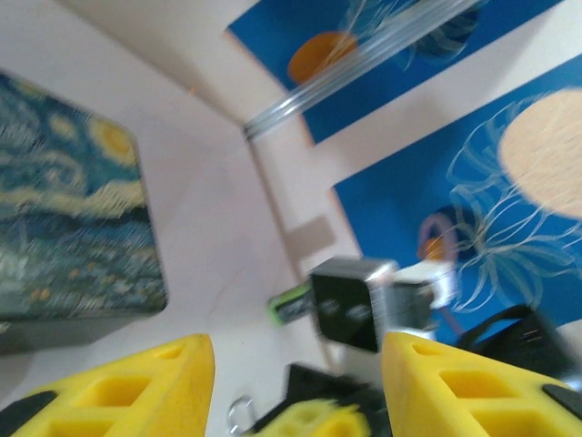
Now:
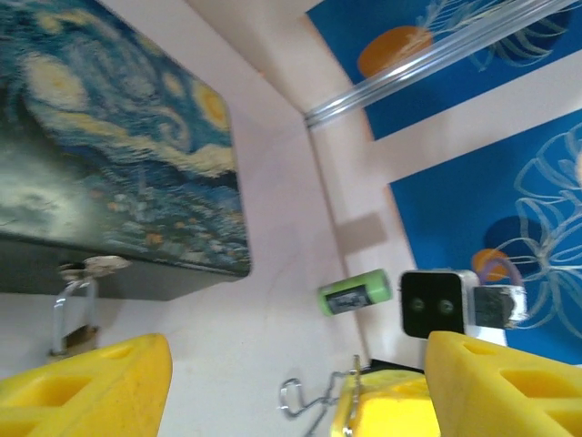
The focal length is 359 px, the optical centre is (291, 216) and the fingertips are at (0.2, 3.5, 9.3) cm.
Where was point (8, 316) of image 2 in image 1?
out of view
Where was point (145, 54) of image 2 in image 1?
[24, 99]
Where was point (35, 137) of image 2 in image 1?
out of view
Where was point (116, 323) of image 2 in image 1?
[26, 379]
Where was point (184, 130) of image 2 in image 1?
[77, 173]
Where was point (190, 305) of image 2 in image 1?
[117, 343]
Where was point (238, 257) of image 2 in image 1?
[151, 293]
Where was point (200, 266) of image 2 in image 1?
[102, 312]
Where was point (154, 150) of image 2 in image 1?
[38, 201]
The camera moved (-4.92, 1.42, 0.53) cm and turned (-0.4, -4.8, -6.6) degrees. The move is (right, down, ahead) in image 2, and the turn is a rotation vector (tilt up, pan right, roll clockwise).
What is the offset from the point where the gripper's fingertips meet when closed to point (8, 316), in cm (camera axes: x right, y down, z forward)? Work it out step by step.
Match in image 1: out of view, so can't triangulate
Depth by eye ~ 20.4 cm
Right of the camera ~ -16.3 cm
Down from the camera ~ 5.8 cm
From the fingertips = (right, down, depth) - fingertips = (-16.3, 5.8, 20.4) - (0.2, 3.5, 9.3) = (-16.5, 2.3, 11.1) cm
Between the fingers? no
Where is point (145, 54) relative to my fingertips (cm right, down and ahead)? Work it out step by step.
Match in image 1: (24, 99)
Lens distortion: small
Without the rotation = (24, 99) rotated by (0.4, 4.8, 6.6) degrees = (82, 76)
Shift in x = 82 - 145 = -63 px
Pixels from centre = 82 - 291 = -209 px
Depth = (focal length * move right - pixels from centre * move ahead) / shift = (359 * (-4.92) - (-209) * 0.53) / (-63) = (-1766.28 - (-110.77)) / (-63) = -1655.51 / (-63) = 26.3 cm
Right of the camera ~ -10.9 cm
Down from the camera ~ -12.0 cm
From the fingertips = (right, down, depth) - fingertips = (-10.9, -12.0, 26.3) - (0.2, 3.5, 9.3) = (-11.1, -15.5, 17.0) cm
Between the fingers? no
